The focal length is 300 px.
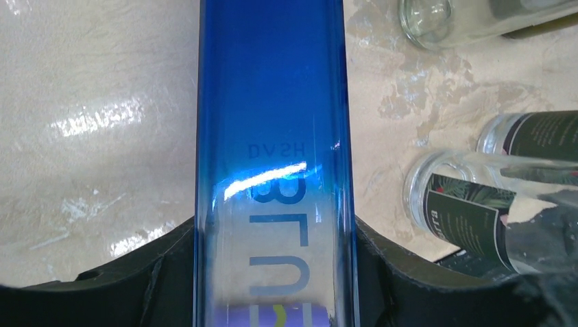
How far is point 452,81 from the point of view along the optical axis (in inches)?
12.32

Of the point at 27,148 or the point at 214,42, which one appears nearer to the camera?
the point at 214,42

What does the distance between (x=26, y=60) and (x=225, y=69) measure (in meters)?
0.180

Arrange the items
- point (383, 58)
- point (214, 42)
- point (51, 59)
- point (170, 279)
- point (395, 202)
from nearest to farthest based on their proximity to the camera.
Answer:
1. point (170, 279)
2. point (214, 42)
3. point (51, 59)
4. point (383, 58)
5. point (395, 202)

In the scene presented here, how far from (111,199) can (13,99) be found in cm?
9.1

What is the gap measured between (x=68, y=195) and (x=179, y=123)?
0.095 m

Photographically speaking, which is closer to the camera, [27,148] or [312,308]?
[312,308]

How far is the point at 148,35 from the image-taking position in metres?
0.221

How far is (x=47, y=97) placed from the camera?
207mm

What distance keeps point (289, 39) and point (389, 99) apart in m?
0.202

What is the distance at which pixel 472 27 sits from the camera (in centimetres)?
23.1

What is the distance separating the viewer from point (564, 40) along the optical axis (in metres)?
0.358

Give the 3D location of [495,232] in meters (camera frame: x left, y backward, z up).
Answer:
(-0.150, -0.209, -0.050)

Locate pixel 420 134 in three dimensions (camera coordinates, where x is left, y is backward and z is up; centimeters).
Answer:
(-13.9, -30.8, 3.0)

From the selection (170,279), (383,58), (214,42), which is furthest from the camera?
(383,58)

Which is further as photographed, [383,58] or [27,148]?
[383,58]

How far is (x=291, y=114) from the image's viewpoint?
0.367ft

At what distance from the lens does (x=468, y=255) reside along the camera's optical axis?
34.6cm

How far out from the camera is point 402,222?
12.39 inches

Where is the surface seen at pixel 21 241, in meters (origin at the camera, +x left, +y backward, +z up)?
(0.192, -0.212, -0.056)

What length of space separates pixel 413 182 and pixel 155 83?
25.3cm

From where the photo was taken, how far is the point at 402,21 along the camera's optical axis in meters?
0.284

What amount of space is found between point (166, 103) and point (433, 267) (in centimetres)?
21.7
